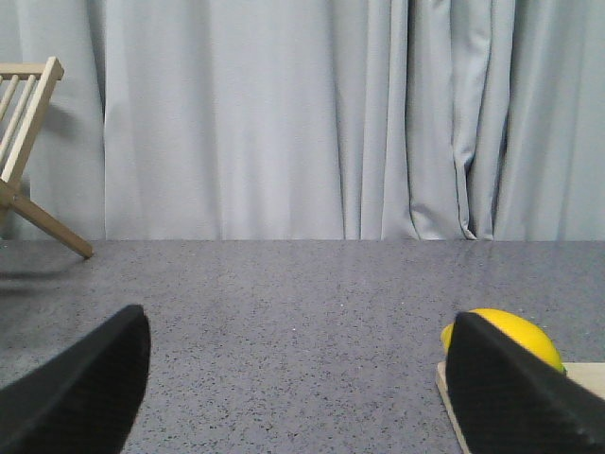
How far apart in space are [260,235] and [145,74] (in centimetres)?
29.1

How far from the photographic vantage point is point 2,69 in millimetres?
607

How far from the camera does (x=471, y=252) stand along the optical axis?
692 millimetres

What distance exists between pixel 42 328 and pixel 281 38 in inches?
18.48

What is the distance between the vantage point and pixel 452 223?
2.389ft

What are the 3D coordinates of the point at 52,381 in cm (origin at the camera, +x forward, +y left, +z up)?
(7.3, 3.9, -2.7)

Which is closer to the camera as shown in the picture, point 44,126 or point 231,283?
point 231,283

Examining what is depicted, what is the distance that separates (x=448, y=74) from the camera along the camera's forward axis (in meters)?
0.638

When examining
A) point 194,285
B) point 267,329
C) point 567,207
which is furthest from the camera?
point 567,207

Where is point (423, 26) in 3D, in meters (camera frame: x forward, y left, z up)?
(0.626, -0.161, 0.241)

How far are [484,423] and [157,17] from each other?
0.667 meters

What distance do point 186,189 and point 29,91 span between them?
0.239 m

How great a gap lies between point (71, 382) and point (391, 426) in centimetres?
35.2

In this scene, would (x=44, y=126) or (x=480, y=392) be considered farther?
(x=44, y=126)

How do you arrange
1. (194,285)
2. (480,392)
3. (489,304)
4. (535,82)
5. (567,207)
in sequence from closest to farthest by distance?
(480,392) → (489,304) → (194,285) → (535,82) → (567,207)

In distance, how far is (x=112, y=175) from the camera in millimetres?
709

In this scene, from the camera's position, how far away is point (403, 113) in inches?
26.14

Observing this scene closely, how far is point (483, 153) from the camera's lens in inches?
26.82

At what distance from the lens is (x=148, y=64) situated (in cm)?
66.0

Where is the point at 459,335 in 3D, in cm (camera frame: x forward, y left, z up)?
(10.5, -3.5, -2.8)

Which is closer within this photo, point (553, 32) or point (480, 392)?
point (480, 392)

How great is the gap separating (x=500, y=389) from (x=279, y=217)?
2.140 ft

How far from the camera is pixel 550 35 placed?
0.633m
